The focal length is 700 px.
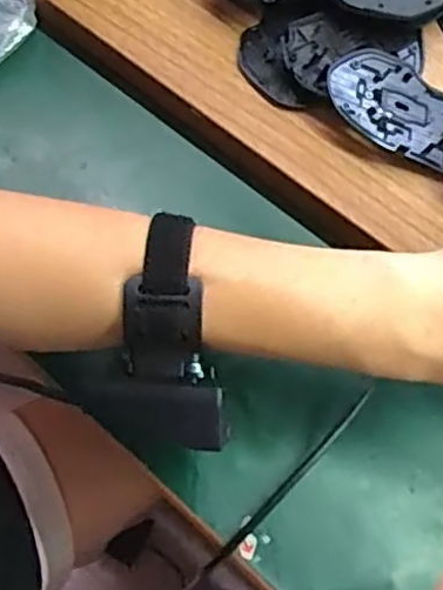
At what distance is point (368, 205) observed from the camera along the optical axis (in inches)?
17.12

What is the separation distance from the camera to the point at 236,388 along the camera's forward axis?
40.3 cm

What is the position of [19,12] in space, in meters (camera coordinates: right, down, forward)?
(-0.137, -0.191, 0.444)

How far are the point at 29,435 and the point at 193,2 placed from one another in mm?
333

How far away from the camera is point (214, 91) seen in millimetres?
442

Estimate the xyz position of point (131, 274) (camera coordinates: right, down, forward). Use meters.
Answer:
(-0.041, -0.010, 0.314)

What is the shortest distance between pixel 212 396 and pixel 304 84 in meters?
0.225

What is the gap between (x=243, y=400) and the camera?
1.323ft

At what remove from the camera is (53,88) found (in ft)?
1.499

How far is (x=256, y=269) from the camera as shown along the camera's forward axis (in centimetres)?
32.1

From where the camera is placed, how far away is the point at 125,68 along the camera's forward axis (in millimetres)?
454

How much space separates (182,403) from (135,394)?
0.077 feet

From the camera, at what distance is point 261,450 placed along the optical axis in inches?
15.86

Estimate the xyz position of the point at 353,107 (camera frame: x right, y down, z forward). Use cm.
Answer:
(8.3, -11.9, 43.0)

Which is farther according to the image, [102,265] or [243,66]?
[243,66]

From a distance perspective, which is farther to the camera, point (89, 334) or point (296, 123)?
point (296, 123)

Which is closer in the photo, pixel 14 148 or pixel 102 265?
pixel 102 265

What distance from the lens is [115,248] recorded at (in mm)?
315

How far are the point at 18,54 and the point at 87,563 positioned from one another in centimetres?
76.8

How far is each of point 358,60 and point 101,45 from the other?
6.89 inches

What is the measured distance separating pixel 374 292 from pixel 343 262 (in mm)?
19
